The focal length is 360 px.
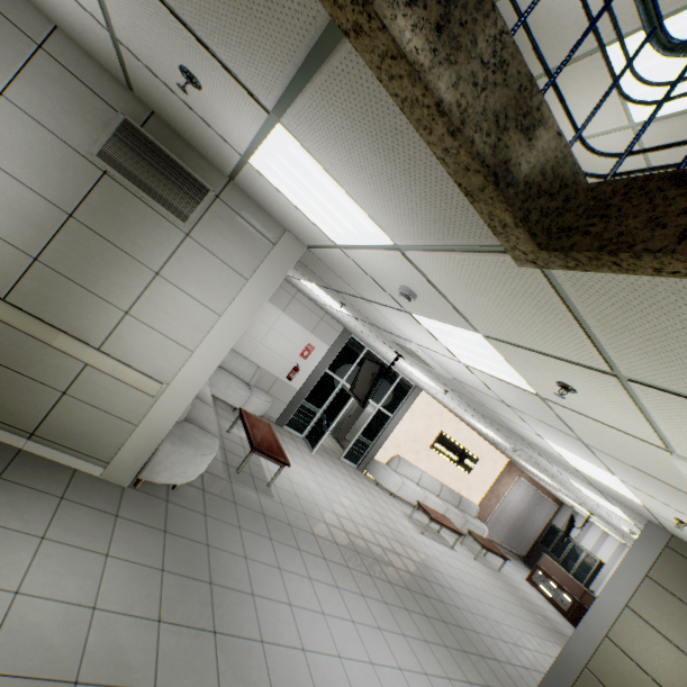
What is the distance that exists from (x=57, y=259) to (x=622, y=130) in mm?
6361

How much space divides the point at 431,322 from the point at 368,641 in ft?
12.7

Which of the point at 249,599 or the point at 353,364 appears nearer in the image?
the point at 249,599

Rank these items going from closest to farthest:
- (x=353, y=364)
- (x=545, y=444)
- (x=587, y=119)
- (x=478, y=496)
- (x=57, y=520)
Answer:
(x=587, y=119)
(x=57, y=520)
(x=545, y=444)
(x=353, y=364)
(x=478, y=496)

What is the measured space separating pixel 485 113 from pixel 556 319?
3.74 ft

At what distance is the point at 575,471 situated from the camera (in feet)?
19.1

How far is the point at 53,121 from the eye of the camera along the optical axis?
118 inches

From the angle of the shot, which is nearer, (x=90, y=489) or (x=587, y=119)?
(x=587, y=119)

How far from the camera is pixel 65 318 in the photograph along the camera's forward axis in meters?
3.37

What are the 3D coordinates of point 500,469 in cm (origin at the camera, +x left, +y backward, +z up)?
(-630, -1437, -504)

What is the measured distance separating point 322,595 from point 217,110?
5.14m

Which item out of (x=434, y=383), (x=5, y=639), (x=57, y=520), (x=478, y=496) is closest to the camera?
(x=5, y=639)

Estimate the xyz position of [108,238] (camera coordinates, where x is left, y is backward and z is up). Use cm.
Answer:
(218, -335, 97)

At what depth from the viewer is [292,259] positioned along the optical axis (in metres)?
4.04

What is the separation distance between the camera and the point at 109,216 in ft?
10.9

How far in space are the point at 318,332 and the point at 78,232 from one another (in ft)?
22.5

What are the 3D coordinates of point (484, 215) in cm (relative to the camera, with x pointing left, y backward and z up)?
(-50, -126, 45)

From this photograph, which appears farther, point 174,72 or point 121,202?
point 121,202

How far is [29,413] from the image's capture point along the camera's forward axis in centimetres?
344

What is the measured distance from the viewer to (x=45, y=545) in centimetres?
278

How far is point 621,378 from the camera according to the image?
6.28ft

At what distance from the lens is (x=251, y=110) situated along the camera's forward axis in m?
1.94

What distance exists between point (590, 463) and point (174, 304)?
17.1 ft
